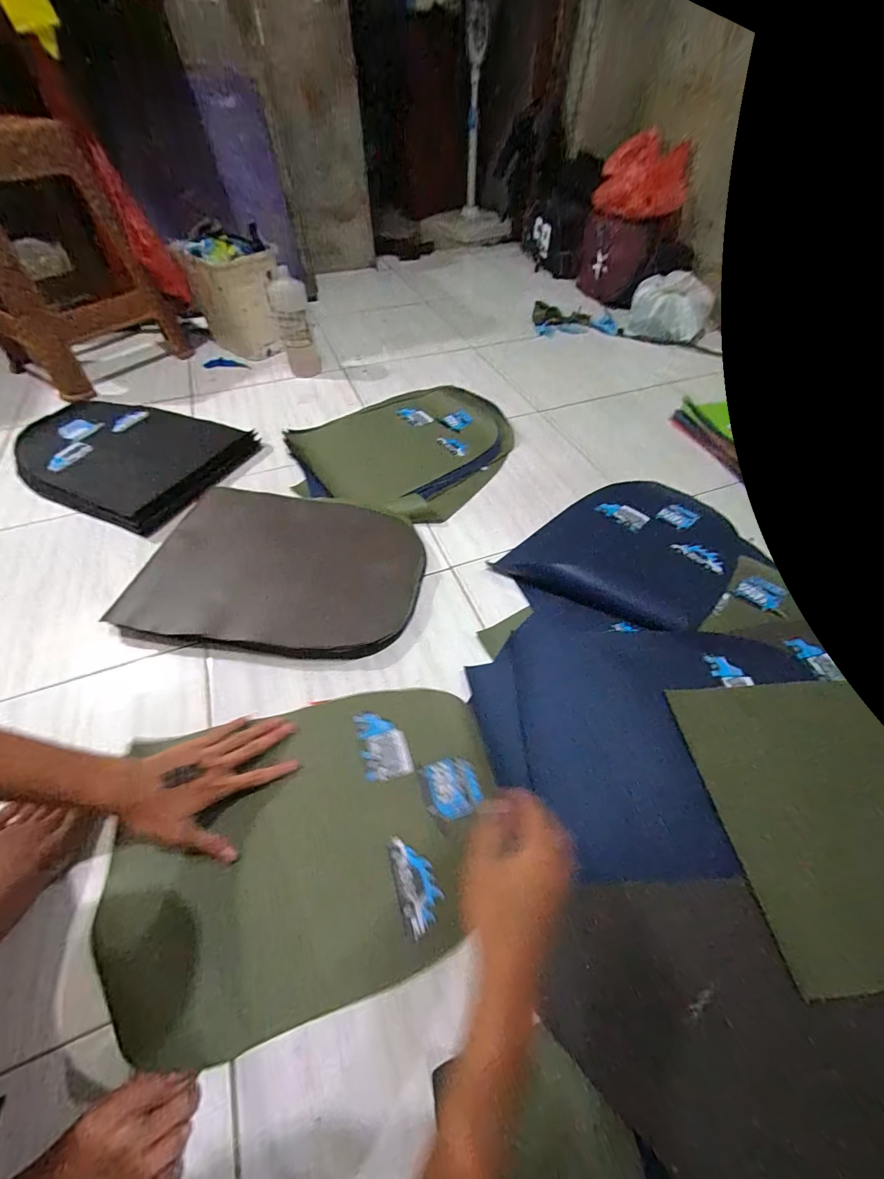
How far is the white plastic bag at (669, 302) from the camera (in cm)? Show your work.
Edges: (629, 307), (713, 307)
Actual size ≈ 24.6 cm
Size in pixels = 713 − 629 = 84 px
Focal length ≈ 430 px
Distance from the camera = focal length × actual size ÷ size in pixels = 430 × 24.6 ÷ 84 = 125.9 cm
